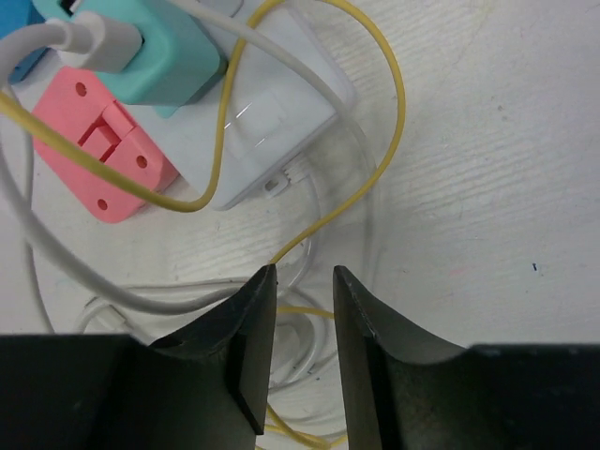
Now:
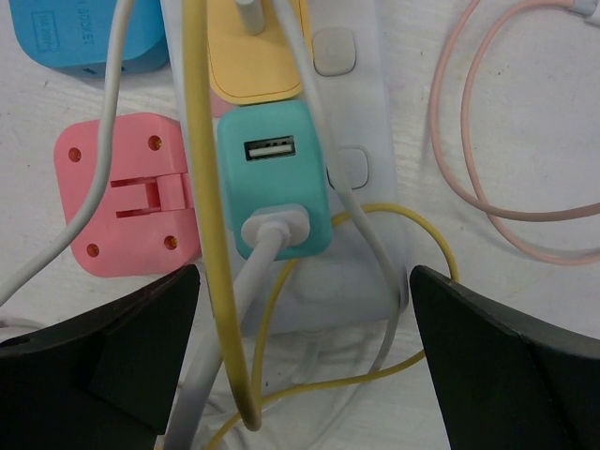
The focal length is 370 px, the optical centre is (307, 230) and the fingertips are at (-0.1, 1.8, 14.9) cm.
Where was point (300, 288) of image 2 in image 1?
[246, 129]
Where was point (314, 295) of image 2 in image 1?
[263, 131]
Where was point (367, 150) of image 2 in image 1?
out of view
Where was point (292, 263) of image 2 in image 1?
[224, 112]
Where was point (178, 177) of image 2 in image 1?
[113, 106]
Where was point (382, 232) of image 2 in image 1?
[279, 35]
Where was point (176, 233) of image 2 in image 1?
[142, 151]
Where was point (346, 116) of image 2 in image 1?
out of view
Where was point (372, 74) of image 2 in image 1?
out of view
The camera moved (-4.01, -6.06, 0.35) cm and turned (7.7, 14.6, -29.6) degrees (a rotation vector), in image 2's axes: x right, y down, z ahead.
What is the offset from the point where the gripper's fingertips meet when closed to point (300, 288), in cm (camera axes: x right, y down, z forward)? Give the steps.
Same point in image 1: (246, 129)
Lens distortion: small
With the camera's turn undone = (246, 129) rotated by (-7.7, -14.6, 29.6) degrees = (200, 133)
Disparity in y = 133 - 288 = -155 px
Pixels from centre = 133 - 230 = -97 px
Depth = (focal length · move down - pixels from centre · move ahead) / disparity = (370 · (-6.06) - (-97) · 0.35) / (-155) = (-2242.2 - (-33.95)) / (-155) = -2208.25 / (-155) = 14.2 cm
Right of the camera = (x - centre x) · depth / focal length = (300 - 307) · 14.2 / 370 = -0.3 cm
Down from the camera = (y - centre y) · depth / focal length = (288 - 230) · 14.2 / 370 = 2.2 cm
From the fingertips = (right, down, depth) - fingertips = (-0.3, 2.2, 14.2) - (-0.1, 1.8, 14.9) = (-0.2, 0.4, -0.7) cm
Between the fingers? yes
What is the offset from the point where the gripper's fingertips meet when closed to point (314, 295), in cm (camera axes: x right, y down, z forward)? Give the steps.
Same point in image 1: (263, 131)
Lens distortion: small
With the camera's turn undone = (263, 131) rotated by (-7.7, -14.6, 29.6) degrees = (214, 145)
Disparity in y = 145 - 295 = -150 px
Pixels from centre = 145 - 230 = -85 px
Depth = (focal length · move down - pixels from centre · move ahead) / disparity = (370 · (-6.06) - (-85) · 0.35) / (-150) = (-2242.2 - (-29.75)) / (-150) = -2212.45 / (-150) = 14.7 cm
Right of the camera = (x - centre x) · depth / focal length = (314 - 307) · 14.7 / 370 = 0.3 cm
Down from the camera = (y - centre y) · depth / focal length = (295 - 230) · 14.7 / 370 = 2.6 cm
From the fingertips = (right, down, depth) - fingertips = (0.3, 2.6, 14.7) - (-0.1, 1.8, 14.9) = (0.4, 0.8, -0.2) cm
Between the fingers? yes
